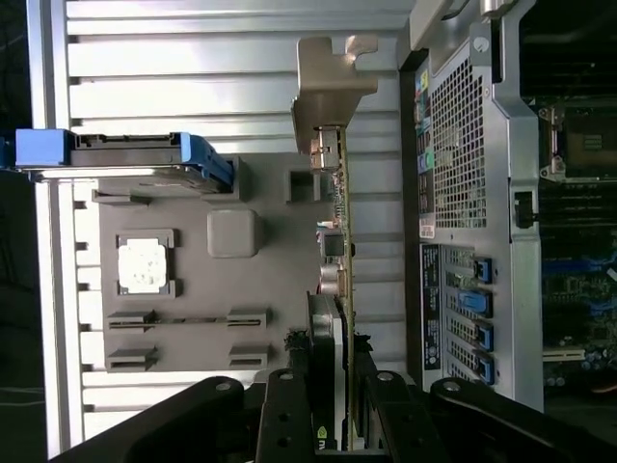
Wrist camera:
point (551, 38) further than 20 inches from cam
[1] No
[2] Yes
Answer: [1]
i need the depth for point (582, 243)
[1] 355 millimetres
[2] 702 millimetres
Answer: [1]
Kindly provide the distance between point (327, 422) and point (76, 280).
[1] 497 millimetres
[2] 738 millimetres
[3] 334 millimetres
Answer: [3]
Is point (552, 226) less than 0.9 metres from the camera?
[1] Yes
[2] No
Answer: [1]
